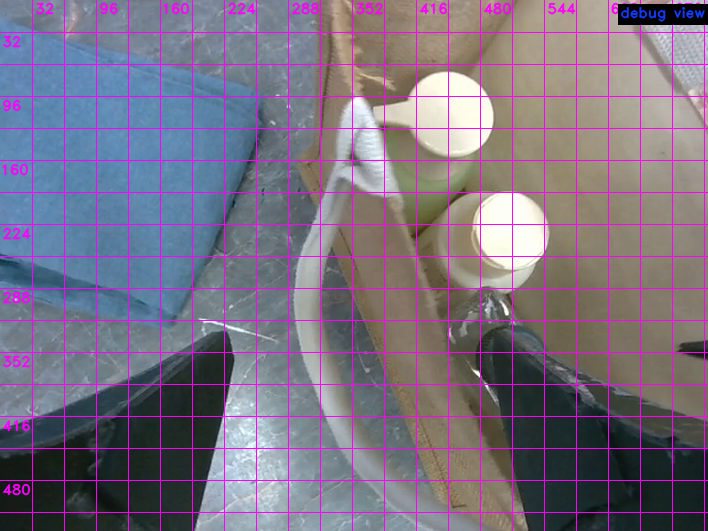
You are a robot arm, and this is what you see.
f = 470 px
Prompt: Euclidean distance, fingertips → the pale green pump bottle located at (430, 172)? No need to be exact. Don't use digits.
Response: fifteen centimetres

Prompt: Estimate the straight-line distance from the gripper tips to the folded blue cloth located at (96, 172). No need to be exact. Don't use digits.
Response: thirty-three centimetres

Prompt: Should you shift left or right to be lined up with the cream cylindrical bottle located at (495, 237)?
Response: right

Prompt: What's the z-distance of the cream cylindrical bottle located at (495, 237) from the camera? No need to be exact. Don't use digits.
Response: twenty-seven centimetres

